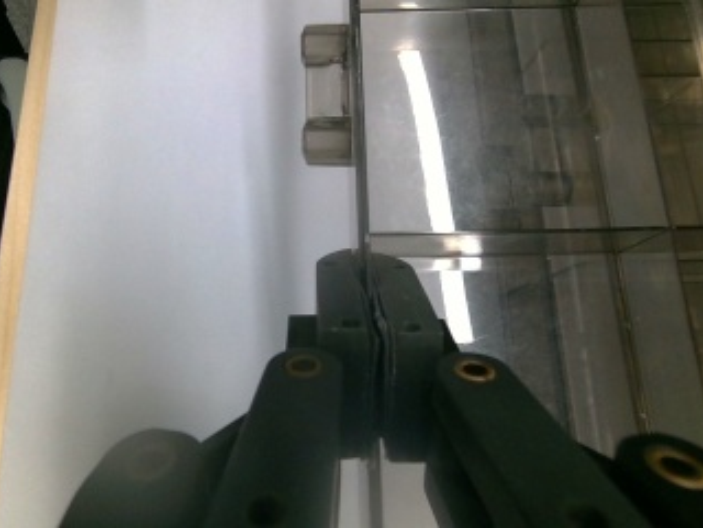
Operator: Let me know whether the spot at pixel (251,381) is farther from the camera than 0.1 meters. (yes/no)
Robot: yes
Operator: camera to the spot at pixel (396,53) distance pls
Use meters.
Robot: ~0.206 meters
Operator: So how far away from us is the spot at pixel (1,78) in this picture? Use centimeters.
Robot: ~32.9 centimeters
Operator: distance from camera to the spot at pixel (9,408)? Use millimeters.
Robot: ~166 millimeters
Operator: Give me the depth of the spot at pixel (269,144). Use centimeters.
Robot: ~19.8 centimeters
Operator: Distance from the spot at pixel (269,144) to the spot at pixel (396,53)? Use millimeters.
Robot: ~67 millimeters
